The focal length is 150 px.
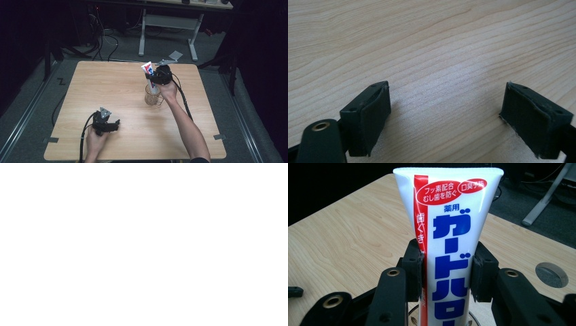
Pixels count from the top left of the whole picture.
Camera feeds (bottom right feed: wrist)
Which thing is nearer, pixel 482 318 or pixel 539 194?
pixel 482 318

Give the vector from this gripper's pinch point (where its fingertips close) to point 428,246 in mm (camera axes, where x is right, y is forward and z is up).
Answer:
(-10, -33, 6)

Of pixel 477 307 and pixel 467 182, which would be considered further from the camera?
pixel 477 307

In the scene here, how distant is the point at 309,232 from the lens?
14.54 inches

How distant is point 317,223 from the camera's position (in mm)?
388

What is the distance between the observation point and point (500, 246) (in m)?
0.303

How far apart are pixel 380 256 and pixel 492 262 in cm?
27.0

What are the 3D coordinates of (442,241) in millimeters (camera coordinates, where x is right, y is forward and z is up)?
(6, 78, 1)

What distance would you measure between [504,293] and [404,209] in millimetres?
371

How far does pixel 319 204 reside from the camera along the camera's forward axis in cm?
55.5

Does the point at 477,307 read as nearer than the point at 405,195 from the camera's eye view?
No

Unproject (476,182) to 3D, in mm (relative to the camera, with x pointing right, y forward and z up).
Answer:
(22, 72, 30)

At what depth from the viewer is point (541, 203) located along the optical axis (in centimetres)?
130.3

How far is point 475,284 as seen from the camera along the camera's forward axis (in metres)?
0.080

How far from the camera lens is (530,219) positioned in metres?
1.190

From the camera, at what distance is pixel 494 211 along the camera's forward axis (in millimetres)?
1314

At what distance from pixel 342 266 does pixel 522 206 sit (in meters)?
1.501

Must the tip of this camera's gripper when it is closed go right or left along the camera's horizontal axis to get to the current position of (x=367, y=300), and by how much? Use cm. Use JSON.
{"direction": "left", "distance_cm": 3.8}

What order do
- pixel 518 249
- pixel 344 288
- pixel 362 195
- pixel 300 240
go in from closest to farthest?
pixel 344 288 → pixel 518 249 → pixel 300 240 → pixel 362 195

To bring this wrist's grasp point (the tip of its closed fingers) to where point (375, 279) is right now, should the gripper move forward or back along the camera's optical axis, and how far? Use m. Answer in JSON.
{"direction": "forward", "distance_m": 0.162}

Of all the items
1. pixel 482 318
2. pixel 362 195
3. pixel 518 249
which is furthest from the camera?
pixel 362 195

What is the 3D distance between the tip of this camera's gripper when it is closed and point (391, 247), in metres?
0.229

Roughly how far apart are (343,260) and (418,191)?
301 mm

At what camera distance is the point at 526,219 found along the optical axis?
46.93 inches

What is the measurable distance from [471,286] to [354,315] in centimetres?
6.1

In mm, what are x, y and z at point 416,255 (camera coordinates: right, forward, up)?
(-8, 79, -6)
